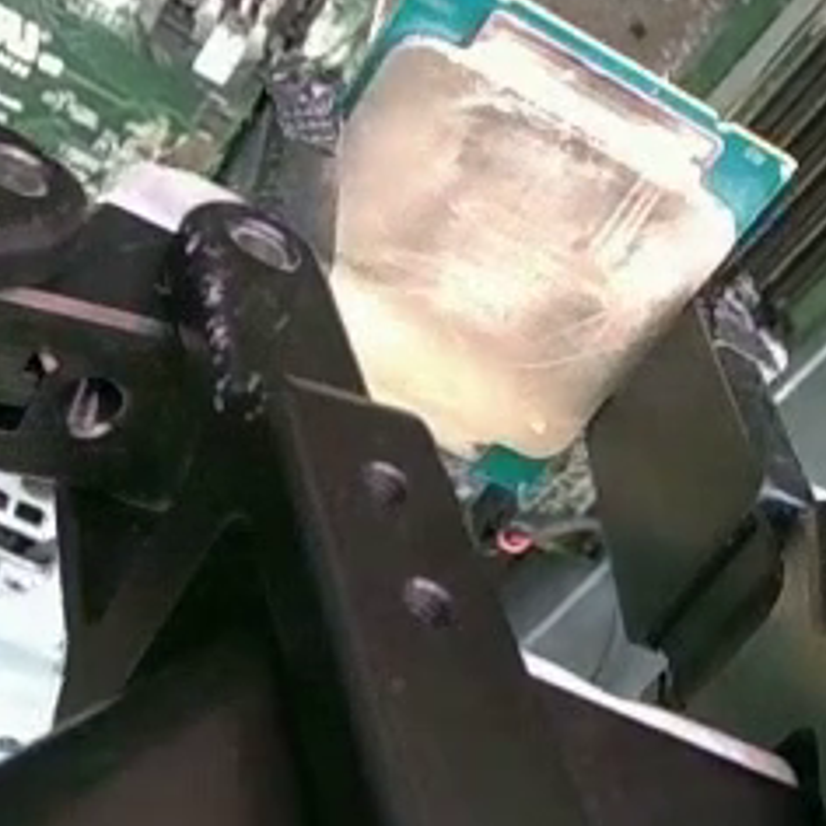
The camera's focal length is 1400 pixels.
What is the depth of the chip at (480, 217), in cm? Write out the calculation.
True size ≈ 4.0 cm
Edges: (340, 132), (657, 325)
Size in the image = √((657 - 340)² + (325 - 132)²) = 371 px
Depth = focal length × true size / size in the image = 1400 × 4.0 / 371 = 15.1 cm
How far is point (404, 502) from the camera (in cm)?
8.6
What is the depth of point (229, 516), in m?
0.090
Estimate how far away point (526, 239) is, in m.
0.145
